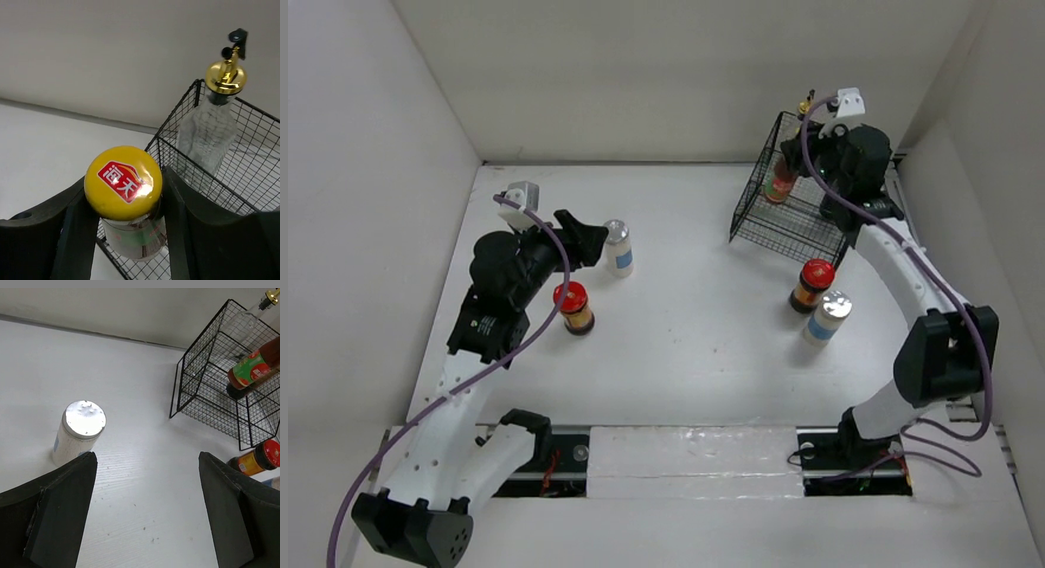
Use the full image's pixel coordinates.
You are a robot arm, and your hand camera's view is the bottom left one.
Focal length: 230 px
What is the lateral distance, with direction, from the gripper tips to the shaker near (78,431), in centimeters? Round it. left 9 cm
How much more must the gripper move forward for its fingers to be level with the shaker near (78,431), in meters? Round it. 0.10 m
